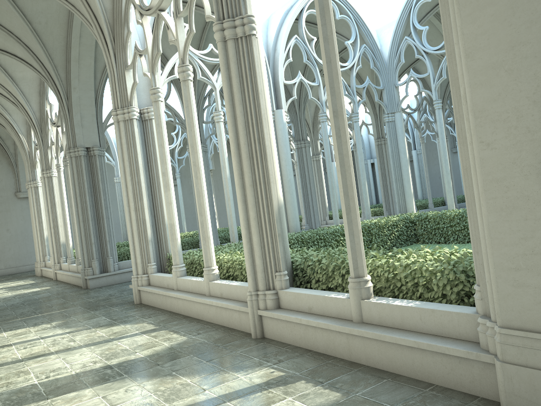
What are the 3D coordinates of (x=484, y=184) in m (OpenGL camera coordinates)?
(1.49, 0.13, -3.27)

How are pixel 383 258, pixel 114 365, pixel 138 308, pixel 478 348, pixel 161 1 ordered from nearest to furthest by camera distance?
pixel 478 348
pixel 383 258
pixel 114 365
pixel 161 1
pixel 138 308

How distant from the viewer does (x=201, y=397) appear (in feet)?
13.9

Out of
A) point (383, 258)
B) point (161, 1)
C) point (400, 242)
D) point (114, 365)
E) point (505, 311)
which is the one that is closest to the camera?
point (505, 311)

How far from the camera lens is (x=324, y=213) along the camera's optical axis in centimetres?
2475

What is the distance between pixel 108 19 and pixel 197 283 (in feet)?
18.9

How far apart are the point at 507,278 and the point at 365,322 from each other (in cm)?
176

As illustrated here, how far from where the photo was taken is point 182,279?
8.29 m

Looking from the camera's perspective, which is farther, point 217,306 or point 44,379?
point 217,306

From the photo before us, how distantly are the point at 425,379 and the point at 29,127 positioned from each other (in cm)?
2018

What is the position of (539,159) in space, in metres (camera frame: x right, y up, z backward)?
(1.69, 0.27, -2.95)

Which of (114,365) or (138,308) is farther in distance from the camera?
(138,308)

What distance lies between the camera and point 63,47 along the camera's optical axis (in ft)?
42.5

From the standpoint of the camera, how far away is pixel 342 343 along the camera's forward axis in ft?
15.6

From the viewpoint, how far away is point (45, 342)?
23.9ft

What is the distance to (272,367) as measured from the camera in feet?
15.7

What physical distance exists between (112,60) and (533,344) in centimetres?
922

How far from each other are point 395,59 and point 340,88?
10610mm

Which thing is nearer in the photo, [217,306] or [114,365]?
[114,365]

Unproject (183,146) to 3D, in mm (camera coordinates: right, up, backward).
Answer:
(-5465, 3538, -29461)

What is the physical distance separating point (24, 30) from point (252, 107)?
976cm

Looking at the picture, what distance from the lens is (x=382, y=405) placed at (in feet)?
11.8

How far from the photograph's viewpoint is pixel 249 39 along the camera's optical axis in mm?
5936
